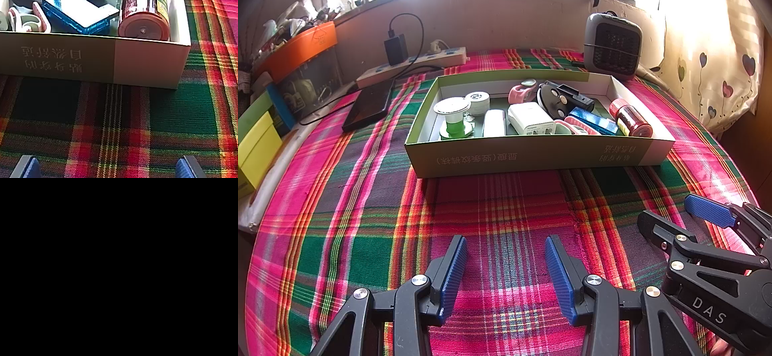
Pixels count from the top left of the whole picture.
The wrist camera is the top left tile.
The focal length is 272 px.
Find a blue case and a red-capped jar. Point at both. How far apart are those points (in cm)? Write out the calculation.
Blue case: pixel (77, 12), depth ≈ 17.3 cm
Red-capped jar: pixel (145, 9), depth ≈ 14.9 cm
Gap in the image plane ≈ 4.2 cm
Depth gap = 17.3 - 14.9 = 2.4 cm
Straight-line distance = sqrt(gap in the image plane^2 + depth gap^2) = sqrt(4.2^2 + 2.4^2) = 4.8 cm
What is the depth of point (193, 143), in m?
0.134
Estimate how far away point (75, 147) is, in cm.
13.3
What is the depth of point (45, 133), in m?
0.138
